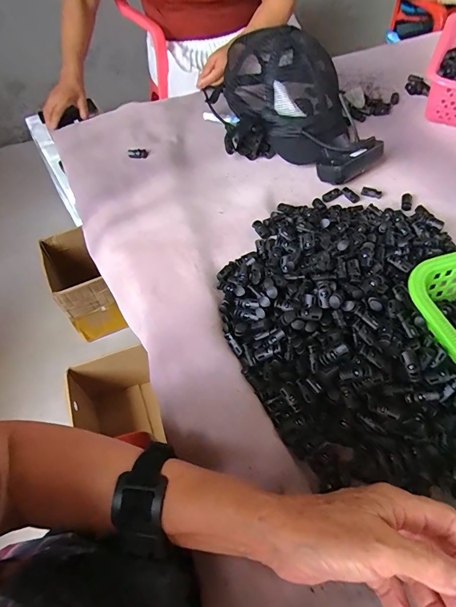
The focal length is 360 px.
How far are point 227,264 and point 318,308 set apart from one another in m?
0.129

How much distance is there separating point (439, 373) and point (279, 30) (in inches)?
19.23

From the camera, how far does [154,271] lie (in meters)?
0.418

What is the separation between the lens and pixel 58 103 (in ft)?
2.664

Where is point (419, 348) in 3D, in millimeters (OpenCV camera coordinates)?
(169, 40, 322)

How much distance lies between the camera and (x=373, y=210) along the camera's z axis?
18.54 inches

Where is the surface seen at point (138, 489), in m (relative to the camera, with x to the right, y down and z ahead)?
(-0.062, 0.128, 0.248)

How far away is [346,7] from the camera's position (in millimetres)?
1591

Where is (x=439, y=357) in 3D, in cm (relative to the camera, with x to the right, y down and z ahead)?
(18.5, 4.7, 31.9)

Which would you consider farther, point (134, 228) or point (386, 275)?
point (134, 228)

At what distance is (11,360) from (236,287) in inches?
35.26

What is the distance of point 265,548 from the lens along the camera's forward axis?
0.739 feet

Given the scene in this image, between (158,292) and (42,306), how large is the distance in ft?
2.778

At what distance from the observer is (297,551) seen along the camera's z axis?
21.3 centimetres

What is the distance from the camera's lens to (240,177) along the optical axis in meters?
0.544

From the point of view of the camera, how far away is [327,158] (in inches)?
20.82

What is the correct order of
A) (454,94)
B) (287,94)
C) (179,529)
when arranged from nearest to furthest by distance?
(179,529) → (287,94) → (454,94)

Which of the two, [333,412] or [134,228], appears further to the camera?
[134,228]

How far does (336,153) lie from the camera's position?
529 millimetres

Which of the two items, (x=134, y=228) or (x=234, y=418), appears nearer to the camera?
(x=234, y=418)

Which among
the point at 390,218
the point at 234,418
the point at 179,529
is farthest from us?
the point at 390,218

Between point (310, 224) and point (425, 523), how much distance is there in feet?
1.034

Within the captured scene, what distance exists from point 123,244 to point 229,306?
0.164 metres
